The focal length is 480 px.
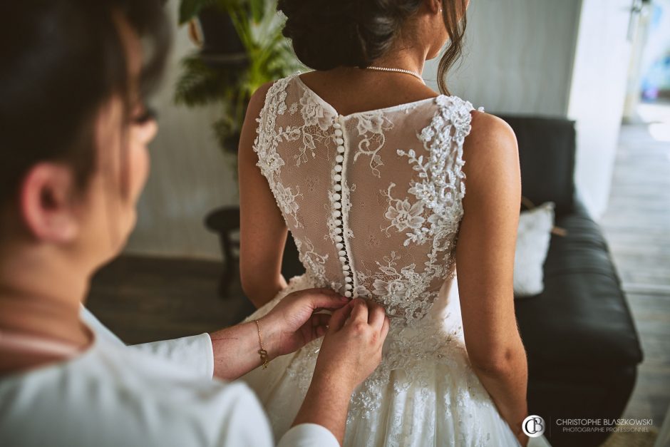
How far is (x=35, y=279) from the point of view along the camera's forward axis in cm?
45

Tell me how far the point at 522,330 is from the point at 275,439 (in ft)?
3.45

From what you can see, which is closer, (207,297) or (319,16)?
(319,16)

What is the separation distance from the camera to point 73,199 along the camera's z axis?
44 cm

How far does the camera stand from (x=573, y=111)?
276cm

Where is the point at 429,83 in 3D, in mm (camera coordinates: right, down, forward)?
(190, -282, 959)

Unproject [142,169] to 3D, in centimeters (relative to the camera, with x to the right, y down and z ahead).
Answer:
(-21, -6, 51)

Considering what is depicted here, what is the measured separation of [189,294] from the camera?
116 inches

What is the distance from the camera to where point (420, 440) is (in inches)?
37.9

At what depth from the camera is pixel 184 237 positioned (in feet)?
10.8

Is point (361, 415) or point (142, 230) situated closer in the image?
point (361, 415)

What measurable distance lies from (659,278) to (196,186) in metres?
2.88

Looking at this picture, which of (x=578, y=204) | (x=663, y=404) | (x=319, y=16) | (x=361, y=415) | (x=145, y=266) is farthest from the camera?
(x=145, y=266)

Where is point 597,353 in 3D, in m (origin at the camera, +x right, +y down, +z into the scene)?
(0.90, 0.44, 1.63)

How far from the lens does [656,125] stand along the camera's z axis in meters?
5.16

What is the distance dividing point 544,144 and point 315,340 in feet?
5.50

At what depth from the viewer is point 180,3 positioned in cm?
207

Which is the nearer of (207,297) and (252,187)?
(252,187)

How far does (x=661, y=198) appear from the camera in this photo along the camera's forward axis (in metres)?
3.75

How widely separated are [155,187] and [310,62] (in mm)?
2526

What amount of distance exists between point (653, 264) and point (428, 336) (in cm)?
258

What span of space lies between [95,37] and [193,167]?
2.70 meters

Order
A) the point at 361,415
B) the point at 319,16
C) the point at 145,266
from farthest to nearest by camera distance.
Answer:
1. the point at 145,266
2. the point at 361,415
3. the point at 319,16
